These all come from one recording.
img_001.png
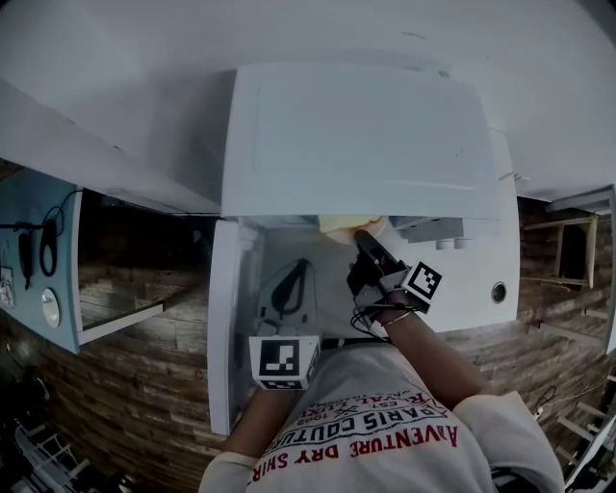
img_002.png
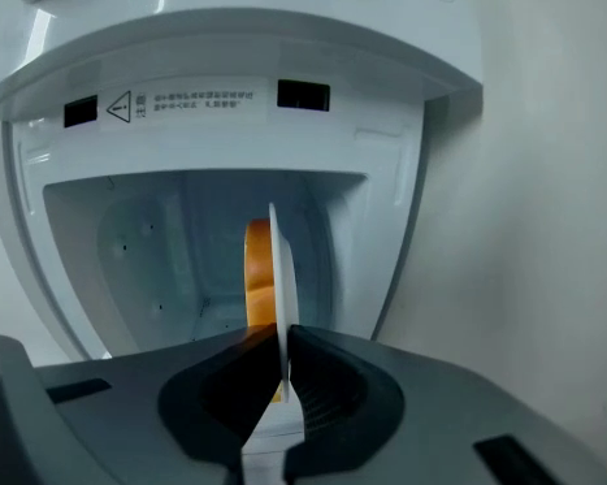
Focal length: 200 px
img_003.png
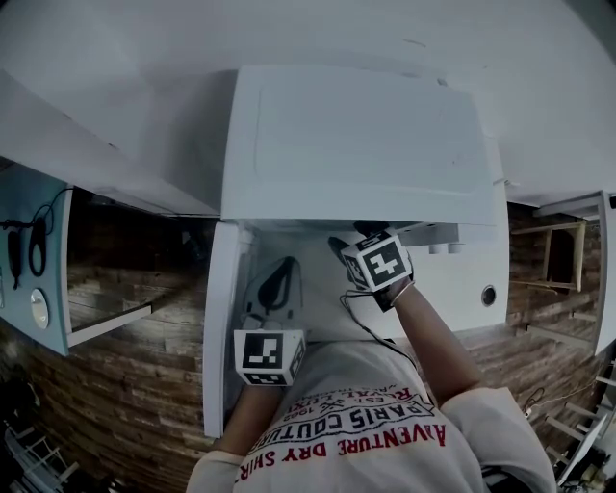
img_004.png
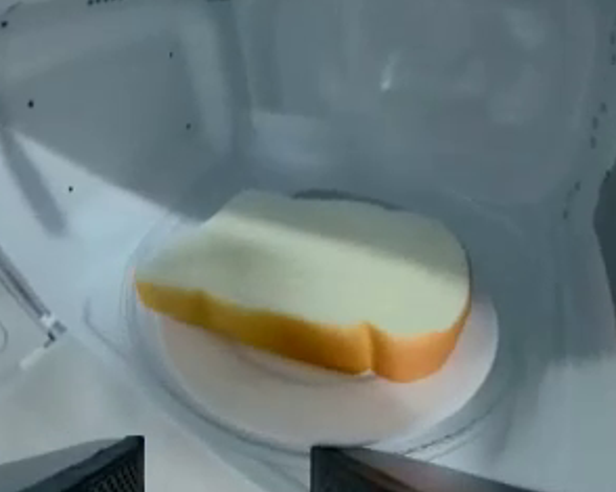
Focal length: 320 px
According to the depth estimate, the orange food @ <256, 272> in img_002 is 11 cm from the camera.
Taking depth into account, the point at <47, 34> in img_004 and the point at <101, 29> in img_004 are 4 cm apart.
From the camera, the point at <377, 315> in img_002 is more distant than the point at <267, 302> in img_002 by 3 cm.
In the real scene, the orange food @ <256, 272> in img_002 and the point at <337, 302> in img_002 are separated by 6 cm, point to point.
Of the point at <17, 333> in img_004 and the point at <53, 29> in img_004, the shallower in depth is the point at <53, 29> in img_004.
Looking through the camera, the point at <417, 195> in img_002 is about 12 cm away.
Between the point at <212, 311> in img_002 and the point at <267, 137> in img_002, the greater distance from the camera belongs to the point at <212, 311> in img_002.
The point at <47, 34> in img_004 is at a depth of 13 cm.
